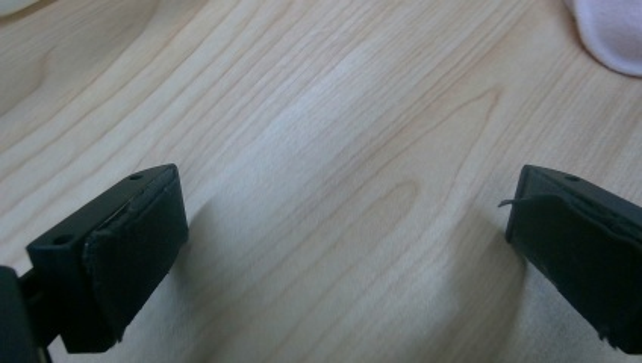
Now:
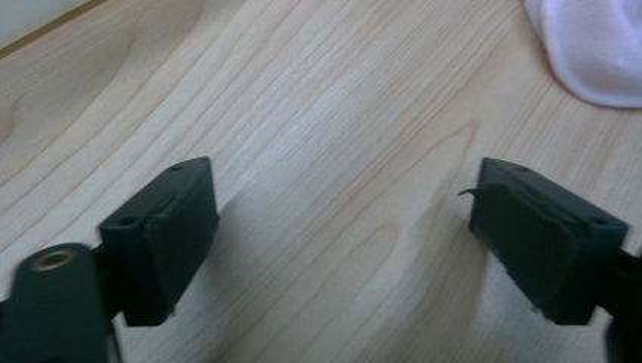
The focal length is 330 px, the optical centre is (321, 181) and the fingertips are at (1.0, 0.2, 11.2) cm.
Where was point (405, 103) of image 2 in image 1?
[428, 67]
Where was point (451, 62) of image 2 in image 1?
[477, 29]
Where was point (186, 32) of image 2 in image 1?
out of view
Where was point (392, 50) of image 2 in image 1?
[417, 16]
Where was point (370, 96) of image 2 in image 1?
[393, 59]
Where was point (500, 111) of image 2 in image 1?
[525, 77]
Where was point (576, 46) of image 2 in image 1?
[607, 12]
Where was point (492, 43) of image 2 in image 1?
[519, 11]
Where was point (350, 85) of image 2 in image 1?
[373, 49]
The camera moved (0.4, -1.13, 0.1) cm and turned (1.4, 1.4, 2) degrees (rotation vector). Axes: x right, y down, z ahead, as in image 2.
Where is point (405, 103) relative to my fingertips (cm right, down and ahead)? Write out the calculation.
Match in image 1: (428, 67)
Lens distortion: small
Without the rotation = (428, 67) rotated by (-1.4, -1.4, -2) degrees = (414, 73)
Disparity in y = 73 - 103 = -30 px
Pixels from centre = 73 - 181 = -108 px
Depth = (focal length * move down - pixels from centre * move ahead) / disparity = (330 * (-1.13) - (-108) * 0.1) / (-30) = (-372.9 - (-10.8)) / (-30) = -362.1 / (-30) = 12.1 cm
Right of the camera = (x - centre x) * depth / focal length = (405 - 321) * 12.1 / 330 = 3.1 cm
Down from the camera = (y - centre y) * depth / focal length = (103 - 181) * 12.1 / 330 = -2.9 cm
From the fingertips = (right, down, depth) - fingertips = (3.1, -2.9, 12.1) - (1.0, 0.2, 11.2) = (2.1, -3.1, 0.9) cm
Between the fingers? no
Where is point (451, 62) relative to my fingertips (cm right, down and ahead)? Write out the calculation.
Match in image 1: (477, 29)
Lens distortion: small
Without the rotation = (477, 29) rotated by (-1.4, -1.4, -2) degrees = (460, 35)
Disparity in y = 35 - 62 = -27 px
Pixels from centre = 35 - 181 = -146 px
Depth = (focal length * move down - pixels from centre * move ahead) / disparity = (330 * (-1.13) - (-146) * 0.1) / (-27) = (-372.9 - (-14.6)) / (-27) = -358.3 / (-27) = 13.3 cm
Right of the camera = (x - centre x) * depth / focal length = (451 - 321) * 13.3 / 330 = 5.2 cm
Down from the camera = (y - centre y) * depth / focal length = (62 - 181) * 13.3 / 330 = -4.8 cm
From the fingertips = (right, down, depth) - fingertips = (5.2, -4.8, 13.3) - (1.0, 0.2, 11.2) = (4.2, -5.0, 2.1) cm
Between the fingers? no
